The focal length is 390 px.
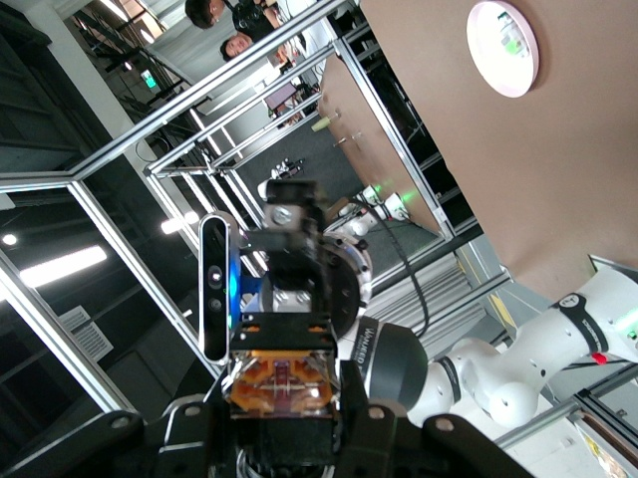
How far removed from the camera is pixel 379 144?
2.367 metres

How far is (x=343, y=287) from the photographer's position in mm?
307

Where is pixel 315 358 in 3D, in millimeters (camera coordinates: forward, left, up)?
(121, 2, -37)

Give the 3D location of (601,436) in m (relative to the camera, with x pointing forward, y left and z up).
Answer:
(1.459, -1.068, -0.749)

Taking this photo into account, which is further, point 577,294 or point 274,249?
point 577,294

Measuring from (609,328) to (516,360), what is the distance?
0.191 metres

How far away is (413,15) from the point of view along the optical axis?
989mm

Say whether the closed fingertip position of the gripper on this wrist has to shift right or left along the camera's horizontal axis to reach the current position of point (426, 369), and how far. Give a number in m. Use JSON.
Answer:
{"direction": "right", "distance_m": 0.114}

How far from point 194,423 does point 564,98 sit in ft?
2.516

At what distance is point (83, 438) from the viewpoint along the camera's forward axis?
102mm

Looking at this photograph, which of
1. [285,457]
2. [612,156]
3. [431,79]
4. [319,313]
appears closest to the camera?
[285,457]

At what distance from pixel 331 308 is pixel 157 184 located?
79.39 inches

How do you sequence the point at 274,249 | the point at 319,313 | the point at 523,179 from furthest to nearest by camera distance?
the point at 523,179, the point at 274,249, the point at 319,313

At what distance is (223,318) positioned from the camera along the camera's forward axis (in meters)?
0.234

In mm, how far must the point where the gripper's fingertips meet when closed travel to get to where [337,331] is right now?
150

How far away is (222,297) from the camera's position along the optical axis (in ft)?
0.768

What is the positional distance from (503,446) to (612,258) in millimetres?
1227

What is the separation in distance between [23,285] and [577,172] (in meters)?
1.354

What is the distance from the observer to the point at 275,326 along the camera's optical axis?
0.137 metres

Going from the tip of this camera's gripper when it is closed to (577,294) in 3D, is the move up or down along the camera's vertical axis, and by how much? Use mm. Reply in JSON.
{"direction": "down", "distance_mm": 54}

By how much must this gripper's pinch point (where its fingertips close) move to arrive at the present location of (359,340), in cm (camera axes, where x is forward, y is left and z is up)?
(20.2, -4.7, -3.5)

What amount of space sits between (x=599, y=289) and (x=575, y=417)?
44.85 inches

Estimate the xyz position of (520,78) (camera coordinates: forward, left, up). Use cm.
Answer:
(71.3, -37.2, 30.3)

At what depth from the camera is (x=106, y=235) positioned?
140.8cm

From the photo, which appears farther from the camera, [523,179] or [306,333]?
[523,179]

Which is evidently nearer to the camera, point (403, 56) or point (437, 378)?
point (437, 378)

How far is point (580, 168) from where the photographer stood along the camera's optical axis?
720mm
